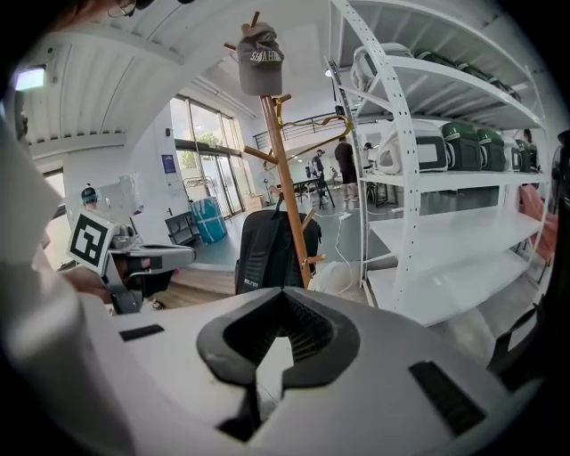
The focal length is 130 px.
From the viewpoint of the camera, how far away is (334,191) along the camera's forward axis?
3.832m

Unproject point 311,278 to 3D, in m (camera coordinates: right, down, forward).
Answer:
(0.092, 0.190, 0.450)

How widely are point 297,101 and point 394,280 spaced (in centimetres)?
665.7

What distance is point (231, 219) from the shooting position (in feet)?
13.653

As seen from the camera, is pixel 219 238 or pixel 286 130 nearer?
pixel 219 238

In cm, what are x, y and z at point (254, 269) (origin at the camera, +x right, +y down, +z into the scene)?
(-9.4, 13.7, 39.2)

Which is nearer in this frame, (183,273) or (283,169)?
(283,169)

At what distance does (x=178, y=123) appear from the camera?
102.15 inches

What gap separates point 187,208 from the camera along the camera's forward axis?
2763 mm

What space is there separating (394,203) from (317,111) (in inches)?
187.82

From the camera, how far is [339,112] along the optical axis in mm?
708

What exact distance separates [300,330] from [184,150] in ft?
14.593

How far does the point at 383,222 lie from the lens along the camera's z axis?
0.878m

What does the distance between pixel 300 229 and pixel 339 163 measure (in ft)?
10.109

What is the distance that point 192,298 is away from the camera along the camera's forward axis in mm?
1260

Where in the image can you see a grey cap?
(260, 57)

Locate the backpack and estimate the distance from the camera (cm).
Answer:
[265,250], 39.6 cm

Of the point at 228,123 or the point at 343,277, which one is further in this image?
the point at 228,123

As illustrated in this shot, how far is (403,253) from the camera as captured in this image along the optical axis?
0.396m
